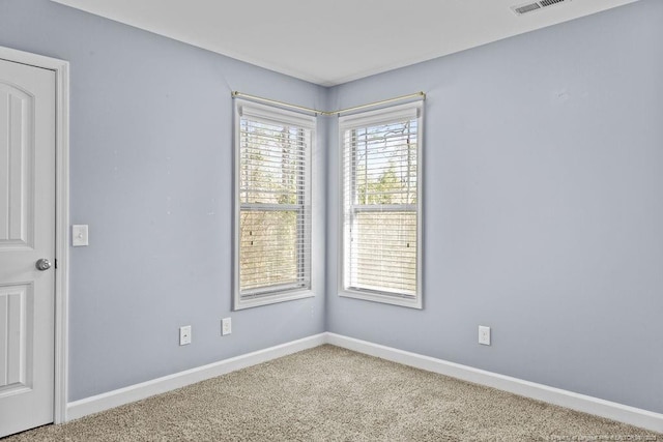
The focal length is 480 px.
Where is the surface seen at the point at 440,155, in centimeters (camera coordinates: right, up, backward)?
(81, 48, -356)

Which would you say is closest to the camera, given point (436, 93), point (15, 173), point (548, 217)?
point (15, 173)

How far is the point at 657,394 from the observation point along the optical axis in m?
2.62

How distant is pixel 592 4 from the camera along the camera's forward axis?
2719 mm

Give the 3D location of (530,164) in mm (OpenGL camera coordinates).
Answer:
(1282, 366, -3088)

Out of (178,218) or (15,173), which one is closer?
(15,173)

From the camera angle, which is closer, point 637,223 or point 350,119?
point 637,223

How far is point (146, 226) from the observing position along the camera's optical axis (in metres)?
3.09

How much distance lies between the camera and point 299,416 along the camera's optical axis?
2793mm

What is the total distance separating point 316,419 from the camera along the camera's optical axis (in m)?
2.75

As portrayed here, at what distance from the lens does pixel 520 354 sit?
10.3ft

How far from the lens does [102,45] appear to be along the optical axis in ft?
9.39

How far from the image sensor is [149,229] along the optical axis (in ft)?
10.2

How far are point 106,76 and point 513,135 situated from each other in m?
2.58

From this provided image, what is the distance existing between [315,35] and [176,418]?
2.53 meters

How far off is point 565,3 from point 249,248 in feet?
8.73

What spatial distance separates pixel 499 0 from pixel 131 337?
9.70 ft

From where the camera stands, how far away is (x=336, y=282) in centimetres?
429

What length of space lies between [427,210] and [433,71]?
1039mm

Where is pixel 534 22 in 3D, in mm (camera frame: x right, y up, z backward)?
(1245, 1223, -2953)

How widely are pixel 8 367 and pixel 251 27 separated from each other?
2.39 meters

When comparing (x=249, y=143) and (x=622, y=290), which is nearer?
(x=622, y=290)

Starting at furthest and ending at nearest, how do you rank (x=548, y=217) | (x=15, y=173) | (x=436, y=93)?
(x=436, y=93)
(x=548, y=217)
(x=15, y=173)
